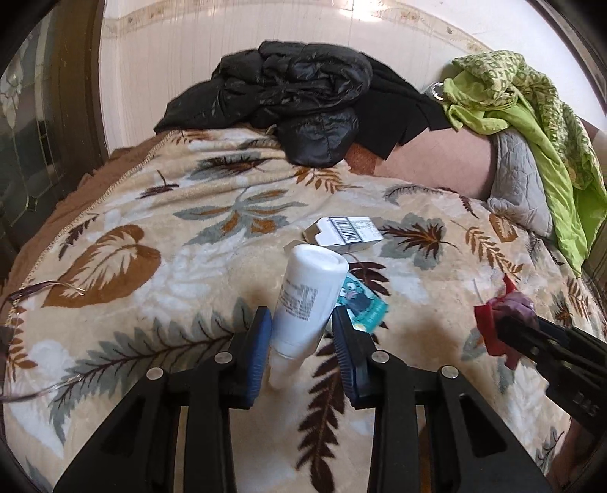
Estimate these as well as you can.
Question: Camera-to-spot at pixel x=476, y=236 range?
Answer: 34.6 cm.

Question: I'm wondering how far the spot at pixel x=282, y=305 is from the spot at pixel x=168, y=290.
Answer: 13.9 cm.

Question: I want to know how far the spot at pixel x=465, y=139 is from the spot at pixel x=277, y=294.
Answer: 66.9 cm.

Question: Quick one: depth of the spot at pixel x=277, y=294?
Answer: 19.3 cm.

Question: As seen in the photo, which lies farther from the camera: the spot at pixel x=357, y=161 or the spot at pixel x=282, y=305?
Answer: The spot at pixel x=357, y=161.

